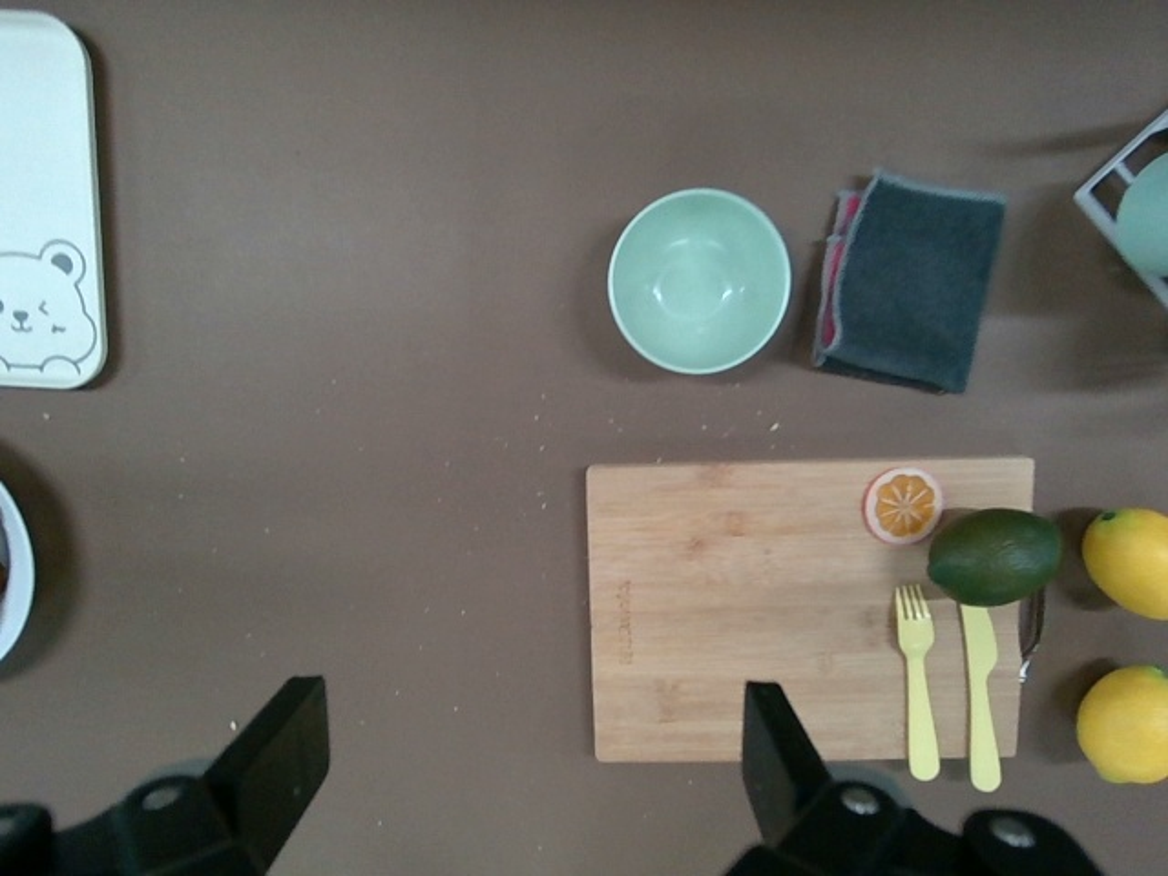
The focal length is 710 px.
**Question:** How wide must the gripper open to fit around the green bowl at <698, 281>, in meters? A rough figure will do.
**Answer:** About 0.12 m.

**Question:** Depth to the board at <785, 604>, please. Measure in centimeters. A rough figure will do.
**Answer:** Roughly 53 cm from the viewpoint.

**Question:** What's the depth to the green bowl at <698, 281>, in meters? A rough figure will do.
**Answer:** It's about 0.50 m away.

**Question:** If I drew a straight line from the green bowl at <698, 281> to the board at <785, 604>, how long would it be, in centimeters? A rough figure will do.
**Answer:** Just about 25 cm.

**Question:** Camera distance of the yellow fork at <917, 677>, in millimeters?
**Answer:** The yellow fork at <917, 677> sits about 533 mm away.

